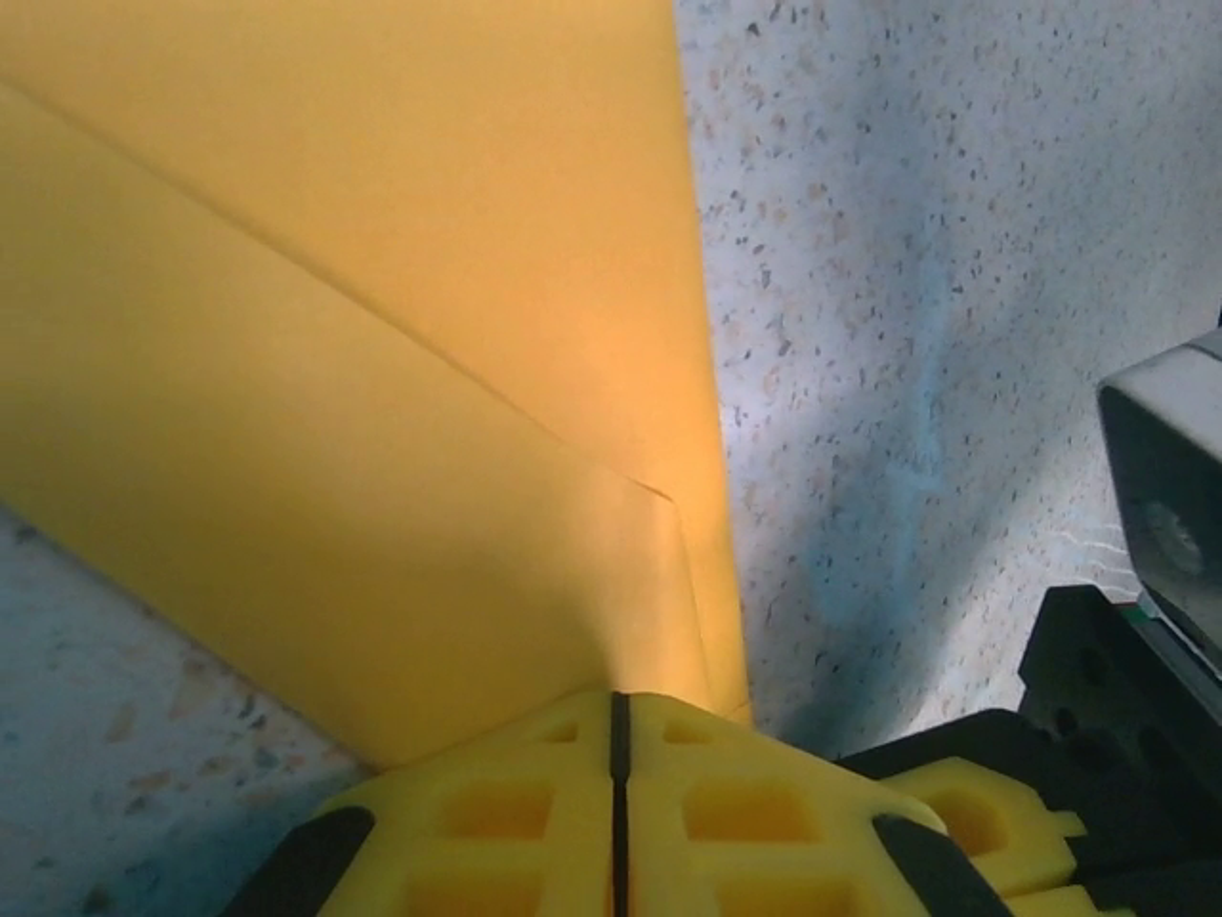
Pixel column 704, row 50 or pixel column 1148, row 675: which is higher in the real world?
Pixel column 1148, row 675 is higher.
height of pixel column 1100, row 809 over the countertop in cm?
Its height is 4.7cm.
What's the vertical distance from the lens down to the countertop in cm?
It's 6.1cm up.
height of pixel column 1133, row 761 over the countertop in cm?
Its height is 4.8cm.
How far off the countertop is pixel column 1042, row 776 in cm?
Its height is 4.0cm.
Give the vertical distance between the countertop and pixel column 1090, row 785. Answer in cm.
Its height is 4.5cm.
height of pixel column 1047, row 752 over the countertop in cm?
It's 3.9cm up.
